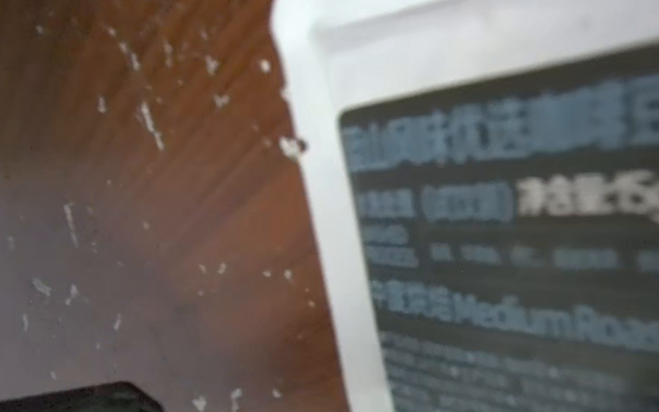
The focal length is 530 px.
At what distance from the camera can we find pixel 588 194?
64 millimetres

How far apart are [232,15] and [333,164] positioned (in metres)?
0.034

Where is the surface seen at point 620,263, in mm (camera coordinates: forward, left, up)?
(63, -37, -6)

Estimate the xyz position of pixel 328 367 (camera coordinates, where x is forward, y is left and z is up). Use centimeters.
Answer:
(11.4, 0.0, -3.2)

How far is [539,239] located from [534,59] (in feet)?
0.070

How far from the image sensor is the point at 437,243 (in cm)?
8.4

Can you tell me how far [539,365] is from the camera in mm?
74

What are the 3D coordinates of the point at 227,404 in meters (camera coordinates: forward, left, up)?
(0.147, 0.027, -0.050)

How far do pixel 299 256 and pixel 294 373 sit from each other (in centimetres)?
2.8

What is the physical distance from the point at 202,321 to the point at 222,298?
0.043ft

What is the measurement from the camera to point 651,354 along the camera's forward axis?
0.062 m

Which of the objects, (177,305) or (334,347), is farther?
(177,305)

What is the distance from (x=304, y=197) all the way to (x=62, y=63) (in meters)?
0.095

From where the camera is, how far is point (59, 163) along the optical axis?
18.6 centimetres

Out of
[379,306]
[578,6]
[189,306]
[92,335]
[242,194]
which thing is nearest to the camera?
[578,6]

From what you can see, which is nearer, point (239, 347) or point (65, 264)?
point (239, 347)

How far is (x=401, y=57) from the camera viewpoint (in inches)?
3.20

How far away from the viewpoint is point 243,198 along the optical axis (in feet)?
0.402

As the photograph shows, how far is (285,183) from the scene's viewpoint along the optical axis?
111 mm

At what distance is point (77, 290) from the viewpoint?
0.198 meters

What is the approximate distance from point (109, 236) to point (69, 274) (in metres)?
0.039

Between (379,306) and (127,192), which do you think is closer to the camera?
(379,306)

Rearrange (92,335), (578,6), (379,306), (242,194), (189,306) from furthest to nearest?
(92,335) → (189,306) → (242,194) → (379,306) → (578,6)
